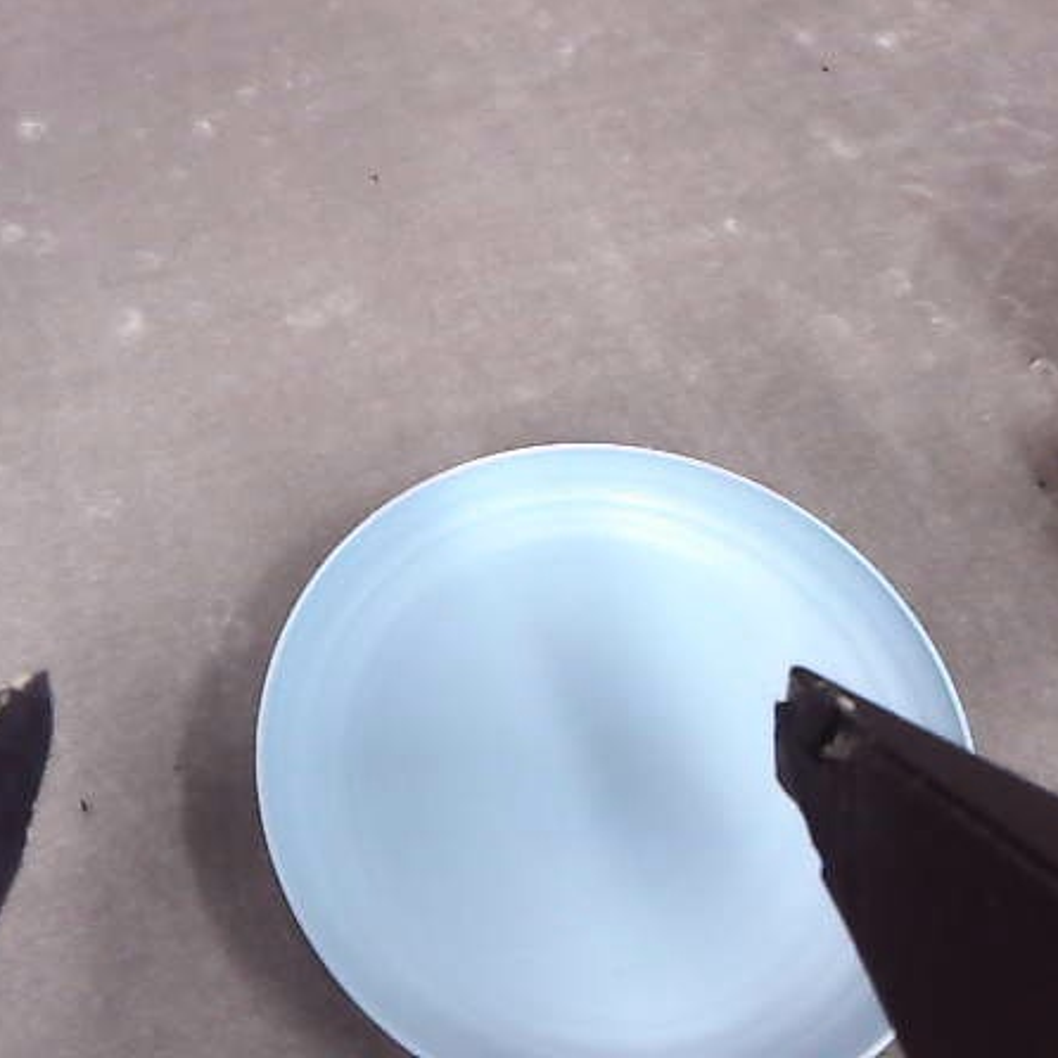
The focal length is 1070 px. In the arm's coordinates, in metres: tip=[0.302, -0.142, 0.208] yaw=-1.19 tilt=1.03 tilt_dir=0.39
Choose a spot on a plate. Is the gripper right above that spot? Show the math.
Plate: pixel (539, 850)
Where the gripper would land: (438, 1056)
Error right in the image: about 0.031 m
Error up in the image: about 0.052 m
Image right, in the arm's axes = (cos(yaw), sin(yaw)) = (cos(-1.19), sin(-1.19)) = (0.372, -0.928)
Image up, in the arm's axes = (-sin(yaw), cos(yaw)) = (0.928, 0.372)
Move = error right * image right + error up * image up = 0.031 * (0.372, -0.928) + 0.052 * (0.928, 0.372) = (0.060, -0.009) m
Target = tip + move = (0.302, -0.142) + (0.060, -0.009) = (0.362, -0.151) m
Distance to move = sqrt(0.060^2 + (-0.009)^2) = 0.061 m
Lined up (within 0.02 m)? 0.061 >= 0.02, so no
